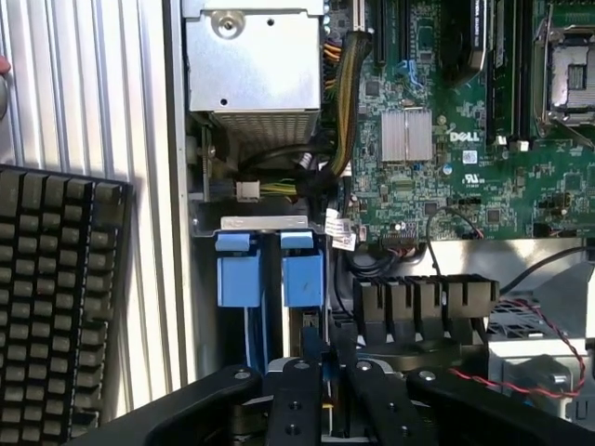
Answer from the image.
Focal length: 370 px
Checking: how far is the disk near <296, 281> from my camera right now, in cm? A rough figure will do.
19 cm
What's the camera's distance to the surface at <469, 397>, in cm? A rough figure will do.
9 cm
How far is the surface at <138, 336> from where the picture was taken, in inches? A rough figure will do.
14 in
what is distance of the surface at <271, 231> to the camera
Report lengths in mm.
197 mm
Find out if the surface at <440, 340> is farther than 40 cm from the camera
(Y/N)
N
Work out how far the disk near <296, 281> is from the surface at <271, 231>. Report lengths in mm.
29 mm
